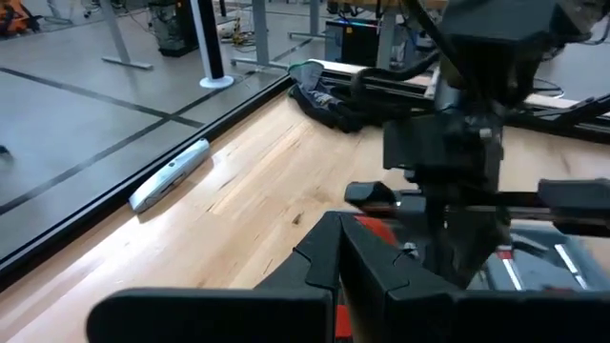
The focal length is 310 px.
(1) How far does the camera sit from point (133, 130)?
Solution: ~215.4 centimetres
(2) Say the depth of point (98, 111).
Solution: ~236.7 centimetres
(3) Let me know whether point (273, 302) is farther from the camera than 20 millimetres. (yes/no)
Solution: yes
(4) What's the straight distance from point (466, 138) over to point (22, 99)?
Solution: ~345.9 centimetres
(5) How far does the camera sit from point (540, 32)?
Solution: ~16.9 centimetres
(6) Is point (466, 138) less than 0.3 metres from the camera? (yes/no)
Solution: yes
